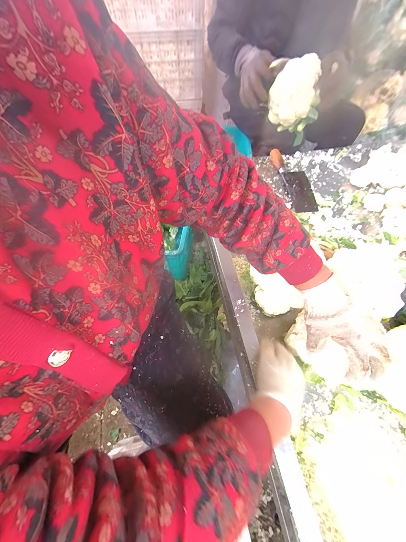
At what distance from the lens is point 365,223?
2.168ft

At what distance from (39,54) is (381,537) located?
71.7cm

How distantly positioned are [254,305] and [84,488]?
1.373ft

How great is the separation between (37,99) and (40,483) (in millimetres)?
254

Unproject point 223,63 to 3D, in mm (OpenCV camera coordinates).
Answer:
(74, -730, 727)

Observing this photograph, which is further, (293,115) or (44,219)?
(293,115)

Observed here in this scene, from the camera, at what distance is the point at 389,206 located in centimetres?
66.2

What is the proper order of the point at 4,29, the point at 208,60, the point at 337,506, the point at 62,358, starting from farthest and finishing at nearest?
the point at 208,60 → the point at 337,506 → the point at 62,358 → the point at 4,29

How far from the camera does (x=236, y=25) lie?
2.272 ft

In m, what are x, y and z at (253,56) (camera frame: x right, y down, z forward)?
(0.148, -0.627, 0.605)

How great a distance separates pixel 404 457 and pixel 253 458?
399mm

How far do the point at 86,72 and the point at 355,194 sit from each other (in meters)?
0.841

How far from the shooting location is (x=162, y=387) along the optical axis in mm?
330

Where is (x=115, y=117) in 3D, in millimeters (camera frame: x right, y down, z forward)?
(-59, -103, 139)

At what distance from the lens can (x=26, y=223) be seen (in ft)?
0.445

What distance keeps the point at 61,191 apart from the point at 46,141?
3.1 centimetres

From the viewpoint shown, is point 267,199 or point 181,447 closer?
point 181,447

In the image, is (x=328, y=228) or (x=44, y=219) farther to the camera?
(x=328, y=228)

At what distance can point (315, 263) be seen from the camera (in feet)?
1.075

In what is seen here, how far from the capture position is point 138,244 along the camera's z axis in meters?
0.217

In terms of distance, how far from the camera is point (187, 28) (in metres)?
0.858

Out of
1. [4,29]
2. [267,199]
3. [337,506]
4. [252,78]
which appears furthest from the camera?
[252,78]

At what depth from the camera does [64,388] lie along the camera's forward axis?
0.598 feet
